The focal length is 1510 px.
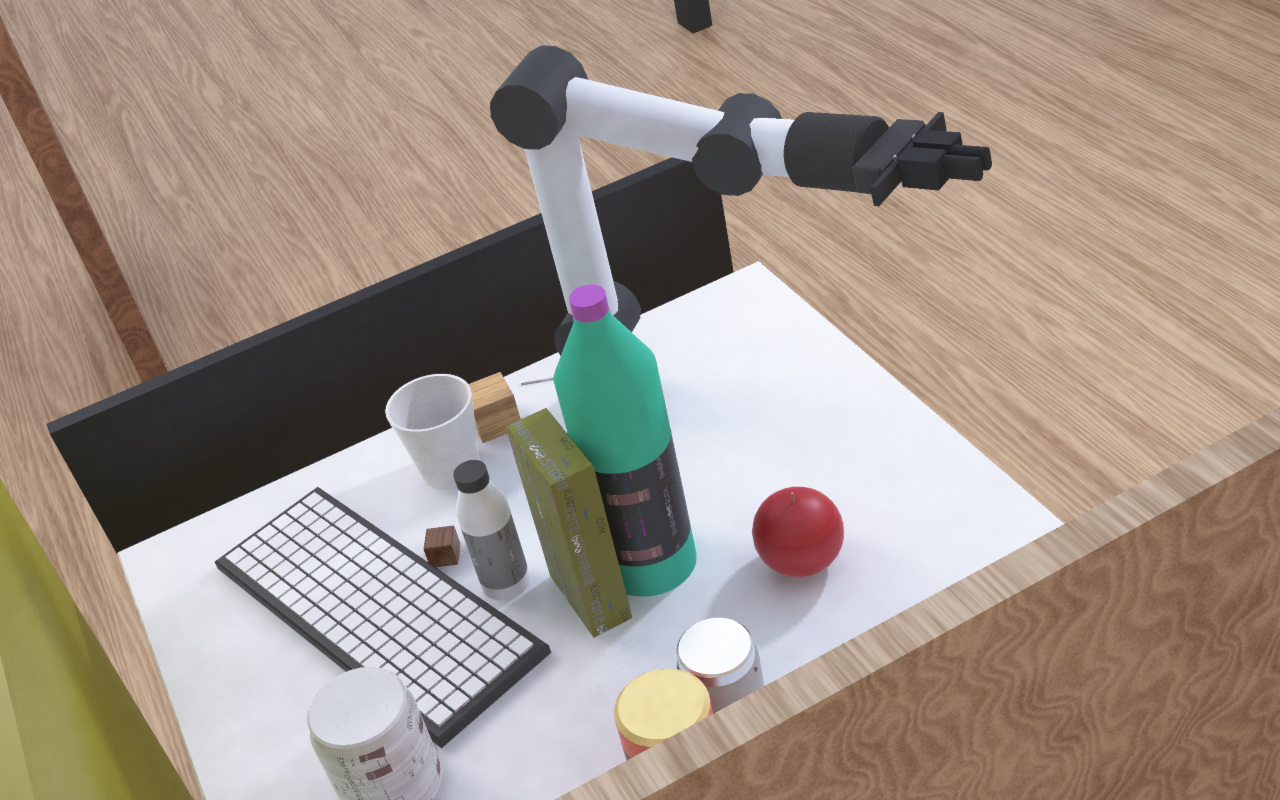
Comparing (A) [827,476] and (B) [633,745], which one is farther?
(A) [827,476]

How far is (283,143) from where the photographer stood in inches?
138.54

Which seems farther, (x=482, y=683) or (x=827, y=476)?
(x=827, y=476)

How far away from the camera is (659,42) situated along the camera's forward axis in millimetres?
3586

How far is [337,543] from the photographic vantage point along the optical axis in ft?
4.864

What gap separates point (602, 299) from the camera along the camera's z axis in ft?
3.975

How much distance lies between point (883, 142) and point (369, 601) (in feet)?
2.059

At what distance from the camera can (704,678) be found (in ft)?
3.870

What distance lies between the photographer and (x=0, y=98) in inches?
156.71

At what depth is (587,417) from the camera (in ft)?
4.095

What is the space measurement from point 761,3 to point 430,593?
2559 mm

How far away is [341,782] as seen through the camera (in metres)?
1.197

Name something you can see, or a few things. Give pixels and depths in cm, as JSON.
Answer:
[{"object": "keyboard", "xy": [383, 610], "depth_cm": 140.2}, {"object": "cup", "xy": [429, 411], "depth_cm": 155.9}]

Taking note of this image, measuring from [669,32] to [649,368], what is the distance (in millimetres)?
2516

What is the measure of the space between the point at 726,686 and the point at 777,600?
181 mm

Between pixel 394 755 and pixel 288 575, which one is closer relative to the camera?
pixel 394 755

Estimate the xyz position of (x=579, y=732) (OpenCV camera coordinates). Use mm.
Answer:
(-51, 281, 1277)

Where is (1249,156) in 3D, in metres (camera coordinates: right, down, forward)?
(1.139, -0.455, 2.827)
